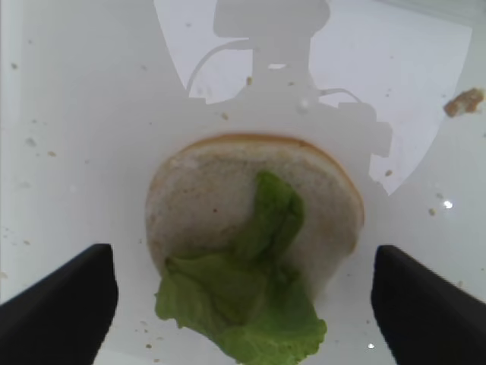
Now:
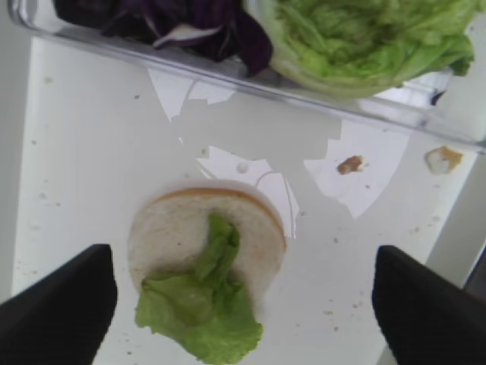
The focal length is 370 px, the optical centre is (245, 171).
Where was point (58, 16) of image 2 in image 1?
out of view
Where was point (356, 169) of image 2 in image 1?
[473, 110]
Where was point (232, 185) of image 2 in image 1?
[290, 131]
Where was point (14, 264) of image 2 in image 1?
[1, 232]
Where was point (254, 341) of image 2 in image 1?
[314, 342]
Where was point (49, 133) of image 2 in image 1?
[36, 52]
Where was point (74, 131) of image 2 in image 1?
[69, 48]
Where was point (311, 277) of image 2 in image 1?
hidden
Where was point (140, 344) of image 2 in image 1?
[162, 335]
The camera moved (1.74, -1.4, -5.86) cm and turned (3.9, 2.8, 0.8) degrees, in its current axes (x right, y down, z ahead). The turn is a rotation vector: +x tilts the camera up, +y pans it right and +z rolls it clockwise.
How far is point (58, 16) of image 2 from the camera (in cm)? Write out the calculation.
Match in image 1: out of view, so can't triangulate
Depth by eye ≈ 15.6 cm
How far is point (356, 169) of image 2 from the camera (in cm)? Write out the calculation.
Match in image 1: (473, 110)
Lens distortion: small
With the camera's turn undone = (473, 110) rotated by (-3.9, -2.8, -0.8) degrees = (446, 134)
Parallax in x = 446 - 356 = 90 px
Pixels from centre = 446 - 245 = 201 px
Depth = (focal length × move right - pixels from centre × move ahead) / parallax = (370 × 1.74 - 201 × (-5.86)) / 90 = (643.8 - (-1177.86)) / 90 = 1821.66 / 90 = 20.2 cm
